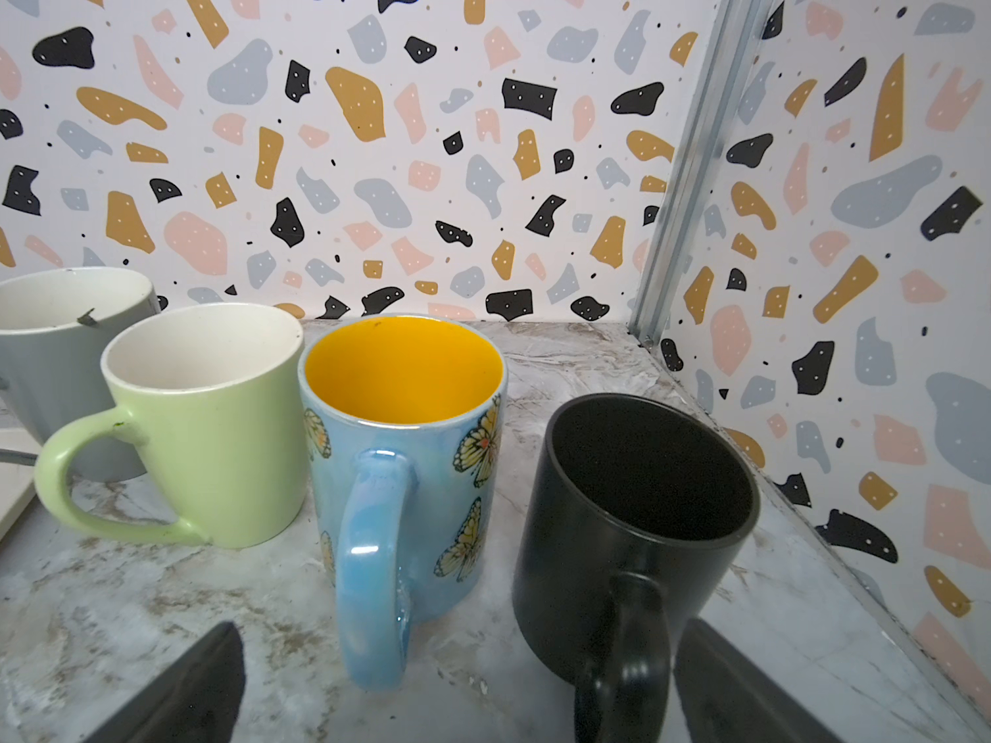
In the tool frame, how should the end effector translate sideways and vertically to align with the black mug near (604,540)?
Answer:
5 cm right, 2 cm down
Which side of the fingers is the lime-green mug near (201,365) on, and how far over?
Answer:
13 cm left
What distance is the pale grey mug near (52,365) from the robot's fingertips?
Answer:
24 cm
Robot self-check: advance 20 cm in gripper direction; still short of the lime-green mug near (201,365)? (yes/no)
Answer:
no
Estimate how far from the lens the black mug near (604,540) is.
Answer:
15 cm
